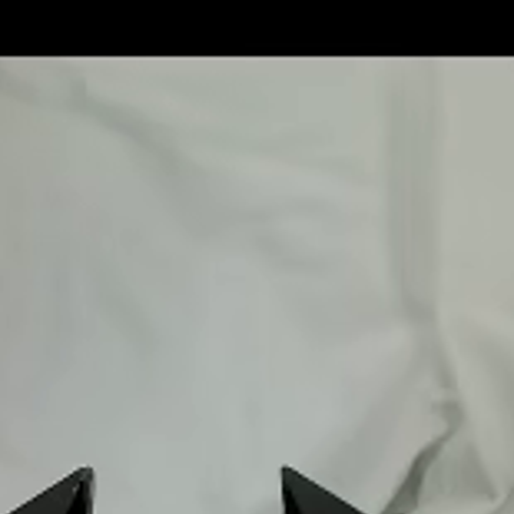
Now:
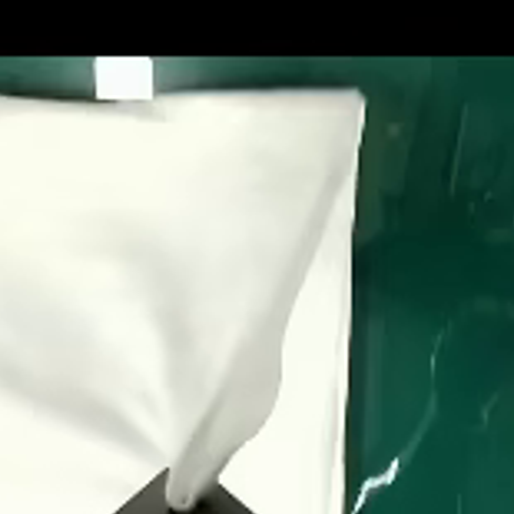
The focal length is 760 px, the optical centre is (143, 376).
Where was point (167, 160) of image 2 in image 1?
out of view
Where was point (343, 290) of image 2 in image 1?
out of view
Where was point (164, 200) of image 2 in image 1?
out of view
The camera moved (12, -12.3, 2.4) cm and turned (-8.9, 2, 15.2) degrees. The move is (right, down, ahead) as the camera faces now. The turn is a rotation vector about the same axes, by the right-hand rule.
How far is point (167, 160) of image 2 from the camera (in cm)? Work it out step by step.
Match in image 1: out of view, so can't triangulate
Depth by eye ~ 26.1 cm
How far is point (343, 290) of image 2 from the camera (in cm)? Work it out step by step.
Match in image 1: out of view, so can't triangulate
Depth by eye ~ 26.5 cm
